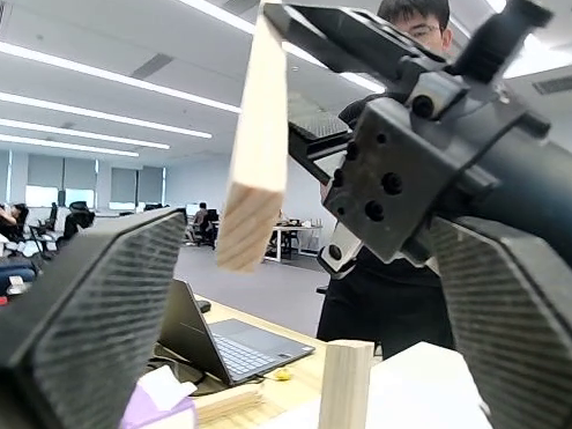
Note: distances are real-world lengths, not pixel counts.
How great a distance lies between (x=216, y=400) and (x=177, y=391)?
7.1 centimetres

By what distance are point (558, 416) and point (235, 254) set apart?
7.2cm

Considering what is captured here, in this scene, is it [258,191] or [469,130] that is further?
[469,130]

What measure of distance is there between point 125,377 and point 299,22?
138 millimetres

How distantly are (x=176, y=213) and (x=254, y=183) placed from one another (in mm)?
23

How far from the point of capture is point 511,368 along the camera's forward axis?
0.195ft

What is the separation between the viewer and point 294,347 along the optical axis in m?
0.92

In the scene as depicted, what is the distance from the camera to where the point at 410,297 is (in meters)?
0.97

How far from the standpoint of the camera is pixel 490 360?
66 mm

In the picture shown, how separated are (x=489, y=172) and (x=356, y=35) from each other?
0.263 feet

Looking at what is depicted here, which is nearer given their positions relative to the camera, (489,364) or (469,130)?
(489,364)

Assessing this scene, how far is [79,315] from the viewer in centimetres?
6.1

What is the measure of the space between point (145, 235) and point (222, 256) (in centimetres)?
2.2

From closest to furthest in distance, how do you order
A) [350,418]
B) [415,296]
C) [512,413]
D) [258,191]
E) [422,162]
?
[512,413] < [258,191] < [422,162] < [350,418] < [415,296]

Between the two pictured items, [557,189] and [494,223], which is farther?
[557,189]

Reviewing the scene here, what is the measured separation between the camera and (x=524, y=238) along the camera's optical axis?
0.217ft

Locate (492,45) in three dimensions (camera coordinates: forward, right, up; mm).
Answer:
(120, 74, 60)

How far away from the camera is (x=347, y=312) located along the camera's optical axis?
1049 millimetres

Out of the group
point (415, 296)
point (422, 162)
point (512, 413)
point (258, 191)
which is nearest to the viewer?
point (512, 413)

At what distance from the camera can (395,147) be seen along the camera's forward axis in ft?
0.38

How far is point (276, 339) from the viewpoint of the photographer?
99.0 centimetres

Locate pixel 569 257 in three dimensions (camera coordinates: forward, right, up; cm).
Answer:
(9.7, 8.2, -1.2)

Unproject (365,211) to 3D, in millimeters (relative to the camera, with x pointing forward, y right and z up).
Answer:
(134, 31, 1)
